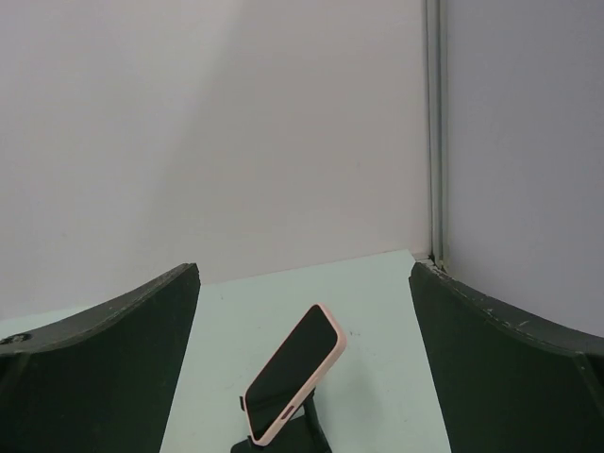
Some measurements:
how much deeper in the frame is pixel column 427, row 77 than pixel column 124, row 345
[centimeters] Leave out the unit.
58.5
how much deeper in the frame is pixel column 100, row 83 than pixel column 77, row 389
[centimeters] Leave out the unit.
57.0
how much deeper in the frame is pixel column 453, row 92 than pixel column 499, row 397
[centimeters] Leave out the unit.
55.0
Estimate the distance from the camera to pixel column 127, row 432. [centimeters] Leave out the unit.
9.2
How far off is pixel column 127, row 432 from pixel column 124, row 345 (centimeters)? Leave out the unit.
2.3
